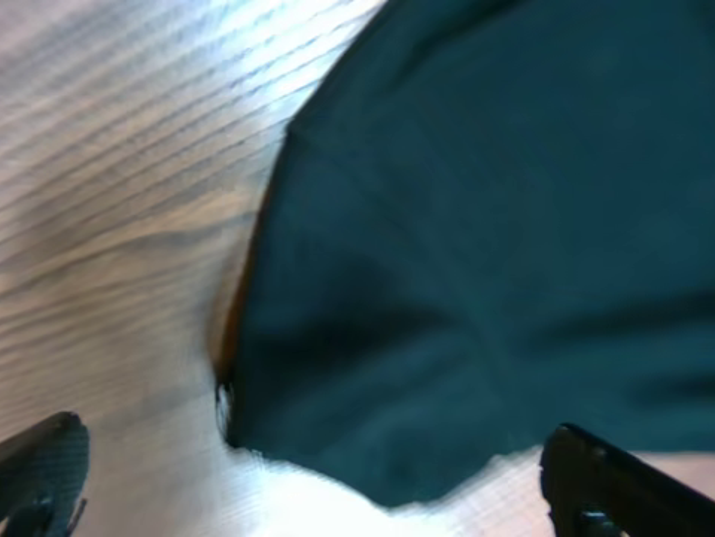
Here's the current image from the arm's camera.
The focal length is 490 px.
Q: what depth is the spot at pixel (219,469) at
A: 22.3 centimeters B: 10.3 centimeters
A: A
Q: At what distance from the camera does the spot at pixel (507,224) appear?
A: 46.5 centimeters B: 22.7 centimeters
A: B
Q: camera to the spot at pixel (15,78) distance pls
A: 32.0 centimeters B: 16.0 centimeters
A: B
Q: Need depth of the spot at pixel (413,300) from the camera.
A: 47.9 centimeters B: 22.5 centimeters C: 101.8 centimeters
A: B
Q: From this vantage point, how far off is the spot at pixel (702,506)?
A: 2.5 centimeters B: 6.6 centimeters C: 4.0 centimeters
A: B
Q: Order the spot at pixel (113,375) and the spot at pixel (466,497) by distance to the camera: which is closest?
A: the spot at pixel (466,497) B: the spot at pixel (113,375)
A: B
Q: What is the direct line distance between the spot at pixel (413,300) and the spot at pixel (507,224)?
A: 11.3 centimeters B: 5.5 centimeters
A: B
